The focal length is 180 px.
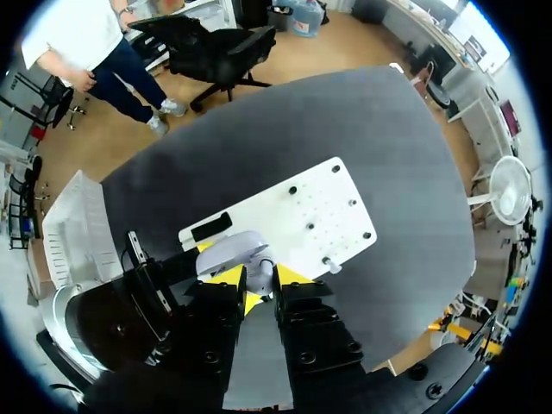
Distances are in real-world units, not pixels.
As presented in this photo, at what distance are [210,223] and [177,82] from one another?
5.117 ft

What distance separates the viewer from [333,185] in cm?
27.8

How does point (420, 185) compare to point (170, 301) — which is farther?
point (420, 185)

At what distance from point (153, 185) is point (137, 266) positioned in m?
0.224

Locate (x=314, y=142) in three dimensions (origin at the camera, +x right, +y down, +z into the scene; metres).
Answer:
(0.082, -0.100, 0.294)

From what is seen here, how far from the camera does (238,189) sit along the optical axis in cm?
28.9

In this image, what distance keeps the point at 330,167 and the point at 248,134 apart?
149 millimetres

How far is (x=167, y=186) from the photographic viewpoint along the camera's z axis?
29.4 cm

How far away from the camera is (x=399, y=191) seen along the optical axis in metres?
0.279

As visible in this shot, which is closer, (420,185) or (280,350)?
(280,350)

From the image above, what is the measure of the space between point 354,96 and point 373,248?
1.002ft

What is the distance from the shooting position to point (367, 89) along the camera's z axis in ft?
1.008

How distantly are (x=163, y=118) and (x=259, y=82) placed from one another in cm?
77.2

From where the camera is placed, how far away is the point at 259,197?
27.9cm

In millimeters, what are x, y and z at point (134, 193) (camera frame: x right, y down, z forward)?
(-263, -15, 296)

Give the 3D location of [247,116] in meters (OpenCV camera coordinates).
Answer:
(-0.034, -0.152, 0.304)

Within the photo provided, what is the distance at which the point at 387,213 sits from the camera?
0.903 feet

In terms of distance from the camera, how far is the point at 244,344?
255 mm

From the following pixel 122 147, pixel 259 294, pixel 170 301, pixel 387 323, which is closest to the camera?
pixel 259 294

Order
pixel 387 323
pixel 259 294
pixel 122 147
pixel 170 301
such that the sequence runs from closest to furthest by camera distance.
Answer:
pixel 259 294
pixel 170 301
pixel 387 323
pixel 122 147

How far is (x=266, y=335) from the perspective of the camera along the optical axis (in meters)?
0.257

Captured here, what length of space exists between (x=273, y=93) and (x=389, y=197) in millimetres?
292
